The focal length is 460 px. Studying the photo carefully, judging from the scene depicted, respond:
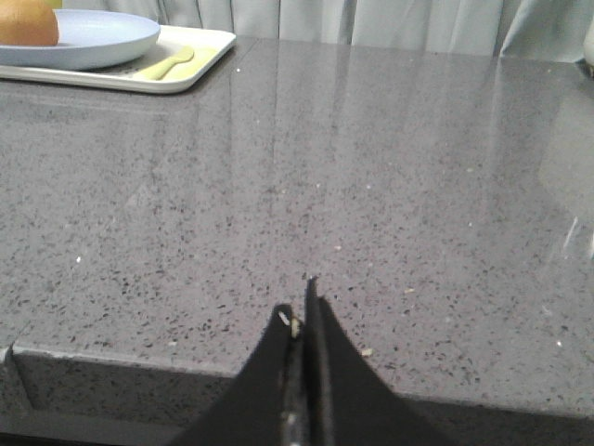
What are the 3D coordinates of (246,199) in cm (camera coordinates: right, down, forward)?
(-3.0, -0.8, 28.8)

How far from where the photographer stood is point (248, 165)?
32.8cm

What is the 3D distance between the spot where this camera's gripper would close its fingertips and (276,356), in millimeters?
31

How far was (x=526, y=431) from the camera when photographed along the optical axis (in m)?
0.18

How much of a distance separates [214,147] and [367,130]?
13.7 centimetres

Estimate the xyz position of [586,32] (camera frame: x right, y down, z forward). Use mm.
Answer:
(435, -268, 684)

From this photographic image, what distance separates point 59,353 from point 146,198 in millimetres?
120

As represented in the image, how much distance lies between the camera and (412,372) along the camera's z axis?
18.2 cm

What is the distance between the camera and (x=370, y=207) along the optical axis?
0.949ft

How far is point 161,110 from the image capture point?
0.41 meters

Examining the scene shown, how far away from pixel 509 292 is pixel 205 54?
45.9cm

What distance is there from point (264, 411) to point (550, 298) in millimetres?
204

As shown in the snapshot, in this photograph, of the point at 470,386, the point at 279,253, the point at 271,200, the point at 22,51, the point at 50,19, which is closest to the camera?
the point at 470,386

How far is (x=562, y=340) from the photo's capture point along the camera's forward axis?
0.663ft

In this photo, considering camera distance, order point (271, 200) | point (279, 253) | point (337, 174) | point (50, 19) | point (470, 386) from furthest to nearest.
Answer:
point (50, 19), point (337, 174), point (271, 200), point (279, 253), point (470, 386)

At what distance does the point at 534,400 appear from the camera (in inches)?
6.86

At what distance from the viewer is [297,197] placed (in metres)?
0.29

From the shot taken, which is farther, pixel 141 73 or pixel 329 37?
pixel 329 37

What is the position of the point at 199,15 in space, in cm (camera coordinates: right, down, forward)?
(-14.8, -30.7, 71.8)

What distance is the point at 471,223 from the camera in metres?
0.28

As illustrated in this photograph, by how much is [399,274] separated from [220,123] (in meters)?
0.23

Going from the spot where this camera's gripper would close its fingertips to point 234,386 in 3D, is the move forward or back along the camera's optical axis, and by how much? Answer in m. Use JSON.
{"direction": "back", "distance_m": 0.039}

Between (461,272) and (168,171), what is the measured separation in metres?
0.20

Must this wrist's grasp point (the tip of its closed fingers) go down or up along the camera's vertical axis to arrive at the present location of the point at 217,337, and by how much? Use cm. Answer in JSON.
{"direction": "down", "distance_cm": 2.0}

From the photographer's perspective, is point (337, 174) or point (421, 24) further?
point (421, 24)

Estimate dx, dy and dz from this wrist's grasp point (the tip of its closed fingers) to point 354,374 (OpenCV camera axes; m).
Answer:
(0.007, -0.004, -0.037)

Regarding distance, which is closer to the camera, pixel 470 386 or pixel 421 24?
pixel 470 386
